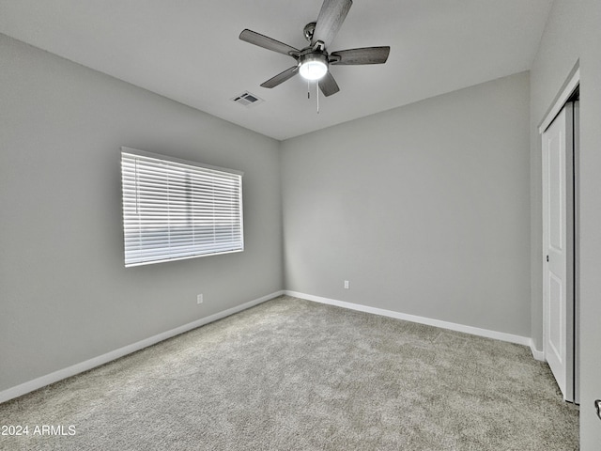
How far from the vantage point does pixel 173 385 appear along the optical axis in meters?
2.06

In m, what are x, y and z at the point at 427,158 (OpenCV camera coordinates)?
(1.53, -0.81, 3.08)

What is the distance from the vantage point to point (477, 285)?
9.28ft

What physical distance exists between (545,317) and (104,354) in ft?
13.1

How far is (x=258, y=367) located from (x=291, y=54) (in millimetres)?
2579

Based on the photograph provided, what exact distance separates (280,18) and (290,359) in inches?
111

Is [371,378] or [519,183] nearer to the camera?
[371,378]

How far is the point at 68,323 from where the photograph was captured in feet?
7.27

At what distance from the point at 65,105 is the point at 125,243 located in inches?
51.5

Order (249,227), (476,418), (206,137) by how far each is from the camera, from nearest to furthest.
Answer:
1. (476,418)
2. (206,137)
3. (249,227)

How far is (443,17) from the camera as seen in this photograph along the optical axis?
1.86 metres

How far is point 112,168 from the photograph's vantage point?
2.50 m

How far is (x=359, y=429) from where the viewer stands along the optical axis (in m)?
1.58

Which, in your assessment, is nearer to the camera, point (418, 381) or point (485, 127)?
point (418, 381)

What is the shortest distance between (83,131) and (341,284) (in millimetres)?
3483

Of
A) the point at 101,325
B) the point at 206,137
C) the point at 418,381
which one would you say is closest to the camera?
the point at 418,381

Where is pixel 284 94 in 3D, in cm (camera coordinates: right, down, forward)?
(-19, -148, 290)

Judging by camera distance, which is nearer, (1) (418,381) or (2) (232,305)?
(1) (418,381)

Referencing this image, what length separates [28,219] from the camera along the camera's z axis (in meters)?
2.03

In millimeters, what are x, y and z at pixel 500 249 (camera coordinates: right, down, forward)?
(2107, 252, 2689)

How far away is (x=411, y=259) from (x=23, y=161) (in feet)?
12.8

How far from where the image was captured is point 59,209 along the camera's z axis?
218cm

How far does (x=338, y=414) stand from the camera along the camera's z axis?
171cm
